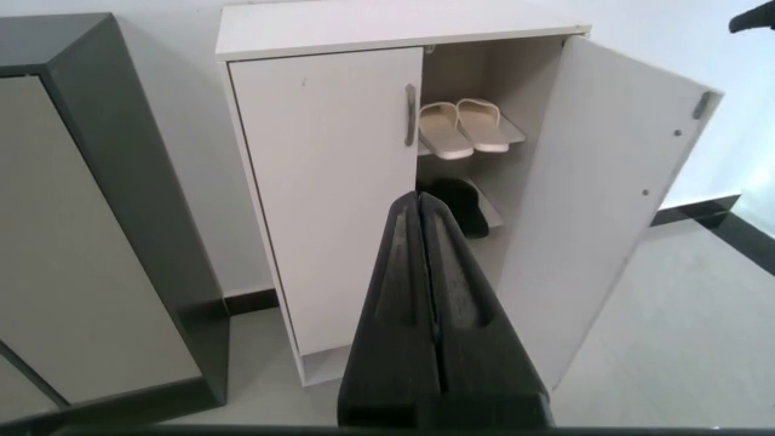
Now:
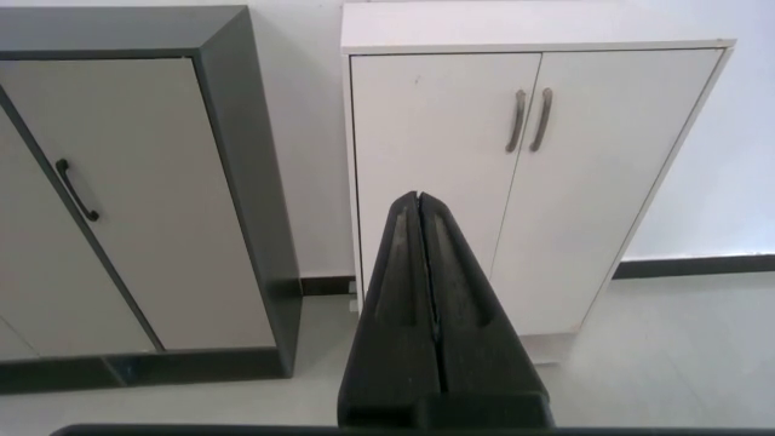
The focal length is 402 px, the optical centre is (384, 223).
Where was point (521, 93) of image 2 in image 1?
[410, 87]
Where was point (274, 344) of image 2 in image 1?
[199, 374]
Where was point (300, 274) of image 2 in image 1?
[224, 293]
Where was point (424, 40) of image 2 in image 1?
[304, 41]
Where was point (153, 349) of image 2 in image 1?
[54, 407]
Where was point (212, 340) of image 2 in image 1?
[127, 383]
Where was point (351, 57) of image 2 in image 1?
[229, 64]
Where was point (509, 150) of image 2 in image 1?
[407, 144]
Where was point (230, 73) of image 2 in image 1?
[98, 90]
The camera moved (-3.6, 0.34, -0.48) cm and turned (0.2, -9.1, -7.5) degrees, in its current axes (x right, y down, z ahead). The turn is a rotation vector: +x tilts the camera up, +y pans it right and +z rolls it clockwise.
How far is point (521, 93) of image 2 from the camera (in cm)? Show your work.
Match in image 1: (410, 87)
Lens distortion: small
Corrected for the turn = (410, 87) rotated by (-0.2, 9.1, 7.5) degrees = (493, 94)
Parallax in x = 493 - 521 = -28 px
Pixels from centre = 493 - 384 = 109 px
Depth = (focal length * move right - pixels from centre * move ahead) / parallax = (402 * (-3.6) - 109 * (-0.48)) / (-28) = (-1447.2 - (-52.32)) / (-28) = -1394.88 / (-28) = 49.8 cm
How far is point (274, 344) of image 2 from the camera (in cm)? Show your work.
Match in image 1: (199, 374)
Lens distortion: small
Corrected for the turn = (199, 374) rotated by (-0.2, 9.1, 7.5) degrees = (255, 347)
Parallax in x = 255 - 274 = -19 px
Pixels from centre = 255 - 384 = -129 px
Depth = (focal length * move right - pixels from centre * move ahead) / parallax = (402 * (-3.6) - (-129) * (-0.48)) / (-19) = (-1447.2 - 61.92) / (-19) = -1509.12 / (-19) = 79.4 cm
